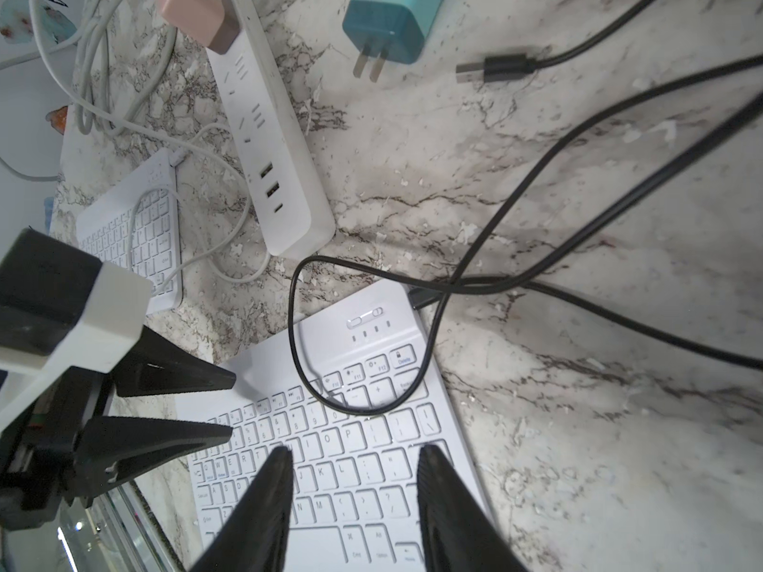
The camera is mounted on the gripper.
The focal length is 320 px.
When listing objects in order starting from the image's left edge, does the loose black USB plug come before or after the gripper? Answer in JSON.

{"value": "after"}

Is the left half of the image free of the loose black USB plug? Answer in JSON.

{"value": "yes"}

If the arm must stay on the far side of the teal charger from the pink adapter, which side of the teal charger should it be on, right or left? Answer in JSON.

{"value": "right"}

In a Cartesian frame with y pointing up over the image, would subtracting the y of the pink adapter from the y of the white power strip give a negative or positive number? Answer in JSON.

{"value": "negative"}

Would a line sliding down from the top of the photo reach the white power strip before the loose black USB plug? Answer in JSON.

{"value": "no"}

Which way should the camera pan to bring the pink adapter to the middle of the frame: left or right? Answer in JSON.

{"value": "left"}

